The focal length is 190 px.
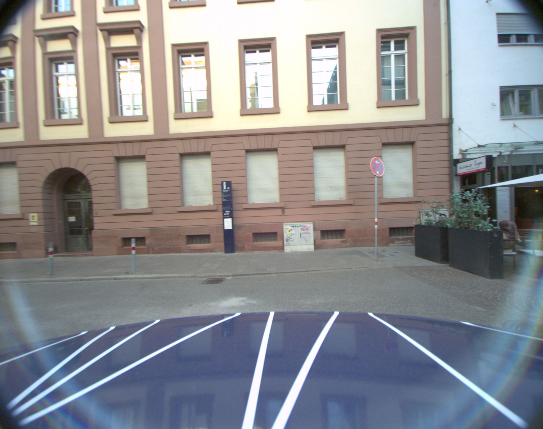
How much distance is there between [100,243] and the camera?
777cm

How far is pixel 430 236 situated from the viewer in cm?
533

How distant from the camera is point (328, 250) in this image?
24.6 ft

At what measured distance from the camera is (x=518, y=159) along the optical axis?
727cm

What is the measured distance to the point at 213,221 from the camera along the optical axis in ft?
25.2

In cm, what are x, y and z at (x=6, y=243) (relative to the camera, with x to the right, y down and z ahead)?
(-1104, 111, 790)

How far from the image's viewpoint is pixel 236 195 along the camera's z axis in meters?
7.59

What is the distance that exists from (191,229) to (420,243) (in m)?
7.96

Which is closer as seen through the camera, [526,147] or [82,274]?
[82,274]

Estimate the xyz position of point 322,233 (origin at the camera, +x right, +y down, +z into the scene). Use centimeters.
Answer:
(198, 66, 751)

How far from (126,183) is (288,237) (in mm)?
7105

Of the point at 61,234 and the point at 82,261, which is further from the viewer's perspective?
the point at 61,234

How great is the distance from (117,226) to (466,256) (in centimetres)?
1128

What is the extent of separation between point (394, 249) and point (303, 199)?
401 centimetres

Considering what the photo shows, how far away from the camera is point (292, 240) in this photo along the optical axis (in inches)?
282

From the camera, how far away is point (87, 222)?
8.49 m

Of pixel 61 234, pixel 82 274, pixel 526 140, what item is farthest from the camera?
pixel 61 234

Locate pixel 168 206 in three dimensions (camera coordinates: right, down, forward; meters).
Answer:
(-4.21, -0.40, 7.70)

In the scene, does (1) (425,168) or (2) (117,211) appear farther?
(2) (117,211)

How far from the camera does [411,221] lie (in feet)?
24.4

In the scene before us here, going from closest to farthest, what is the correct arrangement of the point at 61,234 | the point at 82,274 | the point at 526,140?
the point at 82,274 → the point at 526,140 → the point at 61,234

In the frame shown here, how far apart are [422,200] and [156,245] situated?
10.6 meters

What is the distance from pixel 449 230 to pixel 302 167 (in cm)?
482
